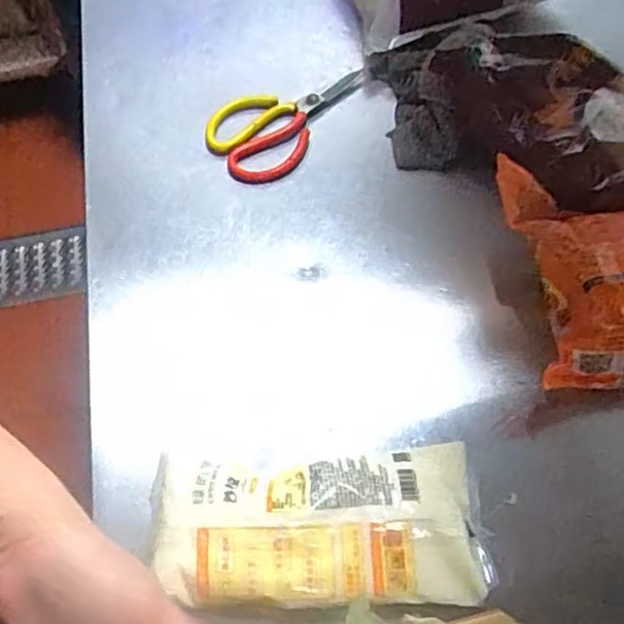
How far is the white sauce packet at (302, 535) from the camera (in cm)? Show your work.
Opposite edges: (153, 524), (477, 524)
Real size ≈ 24.8 cm
Apparent size = 477 - 153 = 324 px
Focal length ≈ 680 px
Depth = focal length × real size / apparent size = 680 × 24.8 / 324 = 52.0 cm
